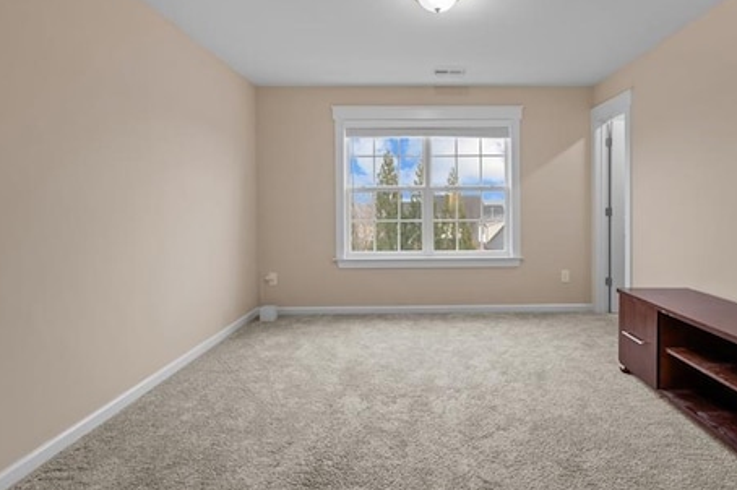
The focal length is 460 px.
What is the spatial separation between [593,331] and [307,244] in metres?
2.99

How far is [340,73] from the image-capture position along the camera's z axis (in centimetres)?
437

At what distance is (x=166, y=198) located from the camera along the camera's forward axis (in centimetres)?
331

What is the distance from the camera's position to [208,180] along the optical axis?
3.93 metres

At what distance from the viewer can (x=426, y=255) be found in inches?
197

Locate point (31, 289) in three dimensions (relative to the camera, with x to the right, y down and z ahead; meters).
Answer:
(-1.47, 0.18, 2.24)

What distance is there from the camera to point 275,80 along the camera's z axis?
4.67 metres

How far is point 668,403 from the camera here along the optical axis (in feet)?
8.36

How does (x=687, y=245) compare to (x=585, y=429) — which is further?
(x=687, y=245)

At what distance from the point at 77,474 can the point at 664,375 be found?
3.07 metres

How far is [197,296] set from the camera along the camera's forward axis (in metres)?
3.80

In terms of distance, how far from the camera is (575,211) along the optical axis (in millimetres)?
4730

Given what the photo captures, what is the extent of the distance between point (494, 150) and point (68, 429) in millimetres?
4171

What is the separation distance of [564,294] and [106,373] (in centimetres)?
411

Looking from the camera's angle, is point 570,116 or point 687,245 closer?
point 687,245

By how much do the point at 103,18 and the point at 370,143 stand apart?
2.82 m

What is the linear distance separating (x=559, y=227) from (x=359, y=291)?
2.28 meters

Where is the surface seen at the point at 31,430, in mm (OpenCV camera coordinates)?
(-1462, 807, 2288)

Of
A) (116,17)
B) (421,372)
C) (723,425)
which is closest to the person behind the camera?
(723,425)

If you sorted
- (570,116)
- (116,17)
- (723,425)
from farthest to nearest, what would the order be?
1. (570,116)
2. (116,17)
3. (723,425)

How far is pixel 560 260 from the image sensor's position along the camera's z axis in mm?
4787

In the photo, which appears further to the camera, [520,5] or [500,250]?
[500,250]

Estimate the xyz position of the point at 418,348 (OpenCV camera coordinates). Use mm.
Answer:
(427, 832, 3782)
